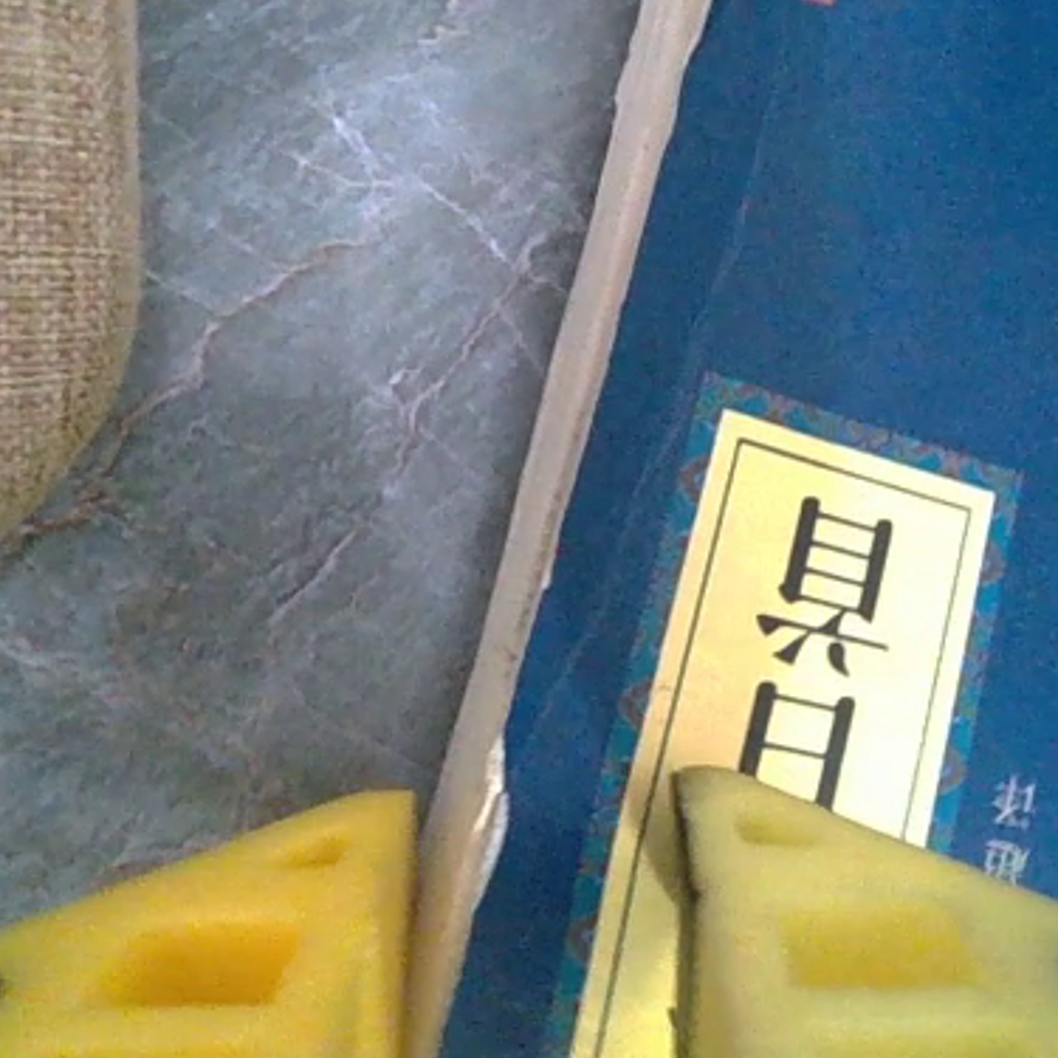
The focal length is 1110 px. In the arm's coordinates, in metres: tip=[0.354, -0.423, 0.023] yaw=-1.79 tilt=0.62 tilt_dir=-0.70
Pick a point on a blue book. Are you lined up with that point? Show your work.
Blue book: at (1008, 520)
Where the gripper would land if lowered vertically: (553, 836)
Error right in the image ~ 0.044 m
Error up in the image ~ 0.026 m
Image right, in the arm's axes = (cos(yaw), sin(yaw)) = (cos(-1.79), sin(-1.79)) = (-0.217, -0.976)
Image up, in the arm's axes = (-sin(yaw), cos(yaw)) = (0.976, -0.217)
Move = error right * image right + error up * image up = 0.044 * (-0.217, -0.976) + 0.026 * (0.976, -0.217) = (0.016, -0.049) m
New position = tip + move = (0.354, -0.423) + (0.016, -0.049) = (0.370, -0.472) m
Length of the move = sqrt(0.016**2 + (-0.049)**2) = 0.052 m
Lined up (within 0.02 m)? 0.052 >= 0.02, so no
